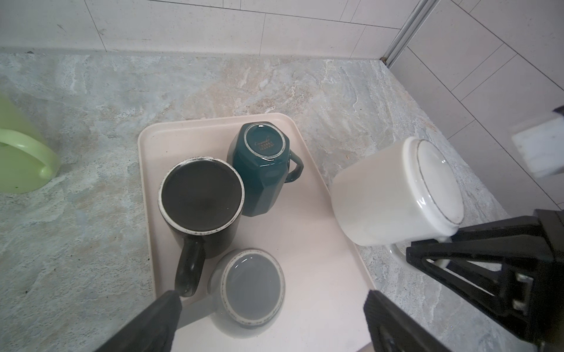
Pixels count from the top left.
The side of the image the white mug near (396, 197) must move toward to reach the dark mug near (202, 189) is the left.
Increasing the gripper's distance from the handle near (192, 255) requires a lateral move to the right.
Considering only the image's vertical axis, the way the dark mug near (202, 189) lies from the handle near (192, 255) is up.
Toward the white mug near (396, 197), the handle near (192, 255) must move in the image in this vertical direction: up.
